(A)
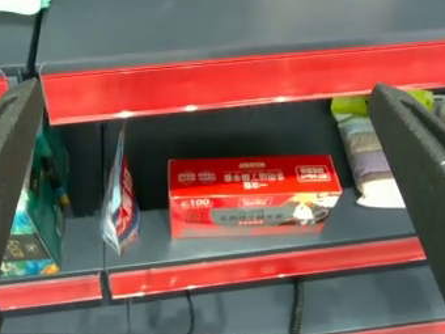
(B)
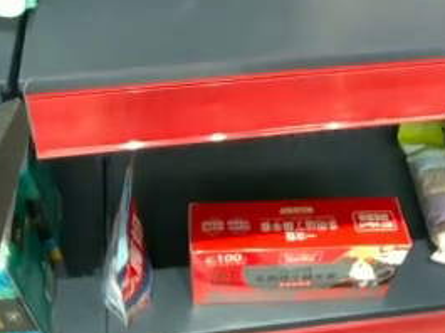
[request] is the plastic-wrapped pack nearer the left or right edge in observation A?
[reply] left
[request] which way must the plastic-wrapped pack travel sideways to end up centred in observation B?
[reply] right
